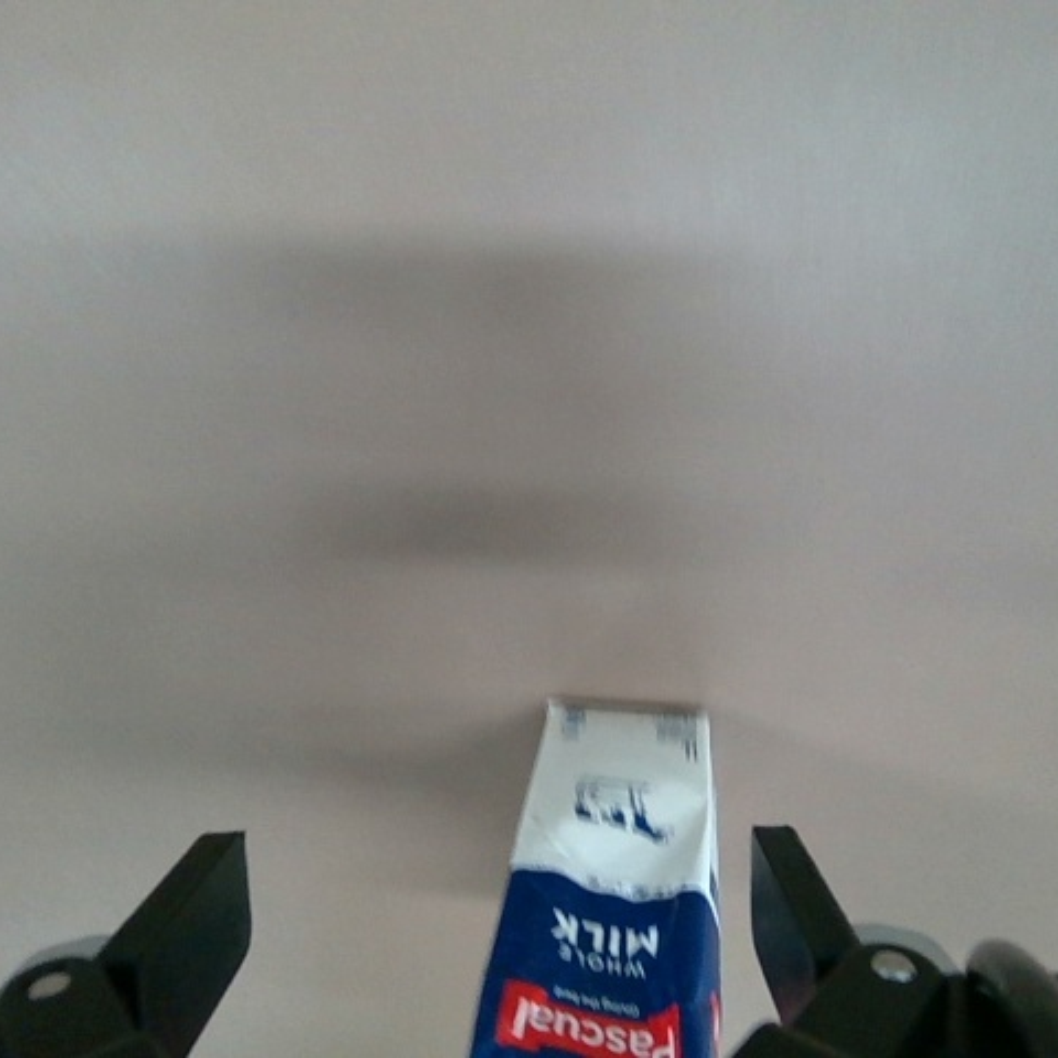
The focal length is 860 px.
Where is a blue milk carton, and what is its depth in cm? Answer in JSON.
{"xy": [602, 968], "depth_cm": 26.4}
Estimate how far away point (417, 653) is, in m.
0.40
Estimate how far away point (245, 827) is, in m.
0.44
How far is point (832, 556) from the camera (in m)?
0.36
